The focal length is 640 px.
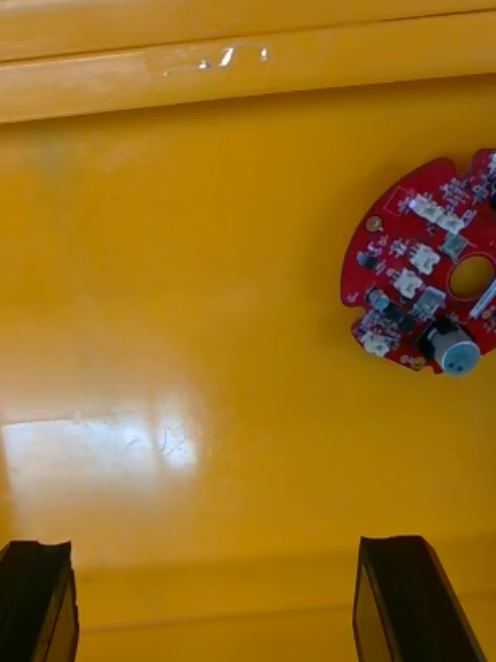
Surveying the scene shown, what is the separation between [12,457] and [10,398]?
0.03m

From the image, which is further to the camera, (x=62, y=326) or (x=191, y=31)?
(x=62, y=326)

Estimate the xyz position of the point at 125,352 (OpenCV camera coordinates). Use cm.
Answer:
(-5.2, 0.9, 26.7)

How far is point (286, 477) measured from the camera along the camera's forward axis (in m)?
0.30

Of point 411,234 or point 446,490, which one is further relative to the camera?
point 446,490

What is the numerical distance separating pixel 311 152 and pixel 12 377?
0.512 feet

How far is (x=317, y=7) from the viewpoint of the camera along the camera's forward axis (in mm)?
149

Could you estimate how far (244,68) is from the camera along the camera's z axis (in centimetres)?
15.5

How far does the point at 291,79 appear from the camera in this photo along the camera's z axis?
15.8cm

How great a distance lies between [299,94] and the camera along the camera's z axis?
0.22 meters

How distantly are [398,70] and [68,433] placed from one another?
208 mm

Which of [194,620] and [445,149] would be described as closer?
[445,149]

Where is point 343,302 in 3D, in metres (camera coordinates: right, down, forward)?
(0.036, -0.011, 0.244)

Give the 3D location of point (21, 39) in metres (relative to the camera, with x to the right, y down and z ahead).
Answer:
(-0.057, -0.073, 0.150)

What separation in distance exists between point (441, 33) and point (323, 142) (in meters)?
0.08

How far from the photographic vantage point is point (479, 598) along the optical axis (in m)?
0.34

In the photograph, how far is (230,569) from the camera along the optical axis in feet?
1.08

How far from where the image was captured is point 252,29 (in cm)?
15.1

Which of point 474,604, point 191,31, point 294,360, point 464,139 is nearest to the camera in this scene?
point 191,31

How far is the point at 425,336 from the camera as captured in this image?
0.26 metres

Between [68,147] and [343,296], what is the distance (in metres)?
0.12

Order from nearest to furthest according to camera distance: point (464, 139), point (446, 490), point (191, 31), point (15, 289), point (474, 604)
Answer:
point (191, 31), point (464, 139), point (15, 289), point (446, 490), point (474, 604)

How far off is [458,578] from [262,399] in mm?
149
